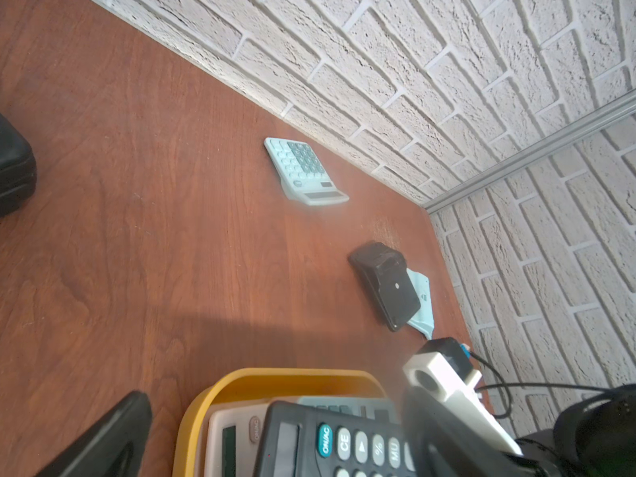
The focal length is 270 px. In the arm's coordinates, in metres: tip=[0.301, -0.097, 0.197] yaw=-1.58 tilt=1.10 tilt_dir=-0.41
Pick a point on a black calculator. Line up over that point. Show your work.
Black calculator: pixel (314, 443)
Going straight down, the gripper lands at: (142, 399)
Gap right in the image ≈ 0.086 m
Gap up in the image ≈ -0.024 m
Image right, in the arm's axes = (cos(yaw), sin(yaw)) = (cos(-1.58), sin(-1.58)) = (-0.009, -1.000)
Image up, in the arm's axes = (-sin(yaw), cos(yaw)) = (1.000, -0.009)
Move = gap right * image right + gap up * image up = 0.086 * (-0.009, -1.000) + (-0.024) * (1.000, -0.009) = (-0.025, -0.086) m
Target = tip + move = (0.301, -0.097) + (-0.025, -0.086) = (0.276, -0.183) m
Length of the move = sqrt((-0.025)^2 + (-0.086)^2) = 0.090 m
Already lined up (within 0.02 m)? 0.090 >= 0.02, so no
